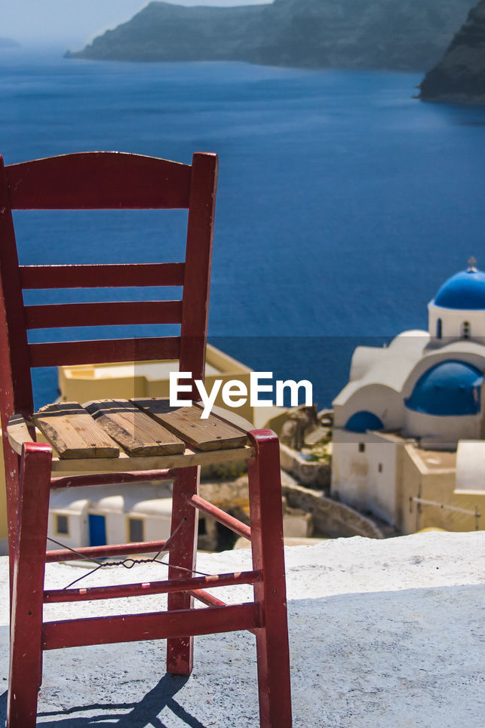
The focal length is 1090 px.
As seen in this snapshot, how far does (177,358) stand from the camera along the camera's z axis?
2.14 m

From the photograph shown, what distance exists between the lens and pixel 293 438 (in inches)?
993

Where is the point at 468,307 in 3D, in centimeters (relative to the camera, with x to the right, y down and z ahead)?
(481, -120, 2342)

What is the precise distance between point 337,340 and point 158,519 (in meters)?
28.7

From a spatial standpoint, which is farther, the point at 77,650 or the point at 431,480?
the point at 431,480

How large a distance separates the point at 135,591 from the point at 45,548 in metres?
0.17

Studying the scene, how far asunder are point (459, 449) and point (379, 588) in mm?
13410

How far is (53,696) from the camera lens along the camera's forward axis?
2.02 meters

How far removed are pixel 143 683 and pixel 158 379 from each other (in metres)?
18.5

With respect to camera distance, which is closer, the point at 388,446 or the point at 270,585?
the point at 270,585

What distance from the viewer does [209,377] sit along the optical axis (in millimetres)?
19885

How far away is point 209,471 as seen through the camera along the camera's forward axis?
2239 cm

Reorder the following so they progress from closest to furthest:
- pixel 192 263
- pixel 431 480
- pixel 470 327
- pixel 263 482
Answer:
pixel 263 482
pixel 192 263
pixel 431 480
pixel 470 327

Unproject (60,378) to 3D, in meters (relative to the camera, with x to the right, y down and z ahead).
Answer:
(-3.76, 0.30, 22.60)

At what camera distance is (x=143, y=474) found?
191cm

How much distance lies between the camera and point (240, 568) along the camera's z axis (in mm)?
2675

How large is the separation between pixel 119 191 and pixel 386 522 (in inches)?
784

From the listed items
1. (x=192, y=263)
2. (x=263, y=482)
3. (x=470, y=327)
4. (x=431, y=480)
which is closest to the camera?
(x=263, y=482)

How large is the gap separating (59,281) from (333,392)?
3715 centimetres

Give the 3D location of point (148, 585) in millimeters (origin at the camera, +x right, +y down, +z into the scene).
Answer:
(-149, 351, 1721)

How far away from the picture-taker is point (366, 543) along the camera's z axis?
300 cm

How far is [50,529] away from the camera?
64.0 feet

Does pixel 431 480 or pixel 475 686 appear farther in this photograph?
pixel 431 480
